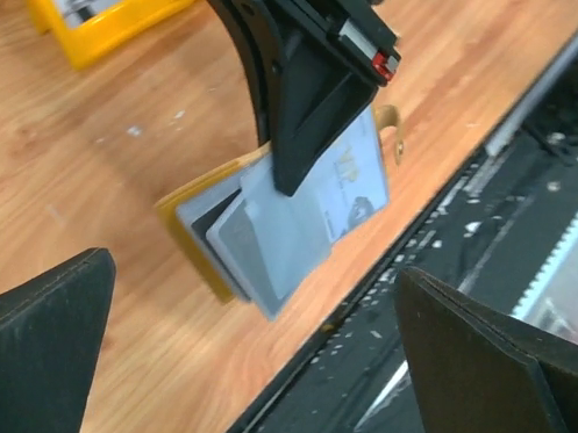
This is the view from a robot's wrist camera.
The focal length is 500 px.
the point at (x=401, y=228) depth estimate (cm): 47
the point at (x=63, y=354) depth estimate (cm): 12
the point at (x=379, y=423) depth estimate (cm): 42
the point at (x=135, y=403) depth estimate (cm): 37
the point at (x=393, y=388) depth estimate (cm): 43
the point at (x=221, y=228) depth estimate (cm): 28
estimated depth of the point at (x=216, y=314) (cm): 40
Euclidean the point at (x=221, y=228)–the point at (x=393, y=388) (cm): 24
